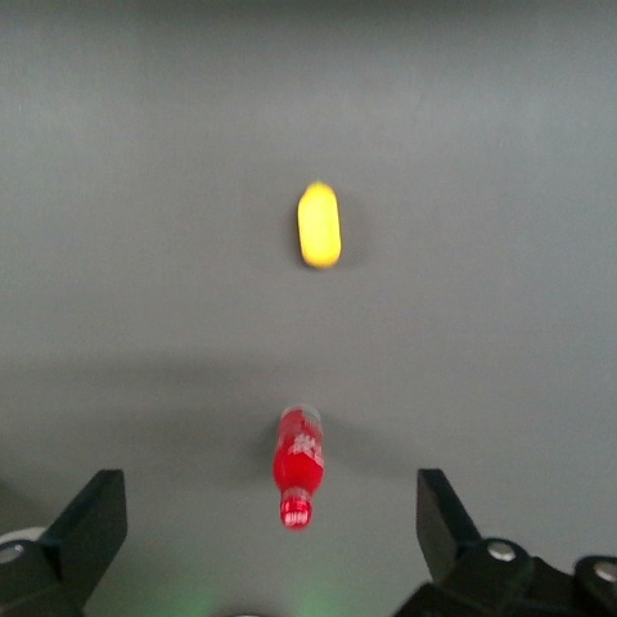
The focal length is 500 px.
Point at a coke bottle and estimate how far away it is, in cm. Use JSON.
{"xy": [297, 462], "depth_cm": 48.1}
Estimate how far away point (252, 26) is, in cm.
52.9
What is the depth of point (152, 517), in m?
0.63
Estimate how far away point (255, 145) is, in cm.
55.1
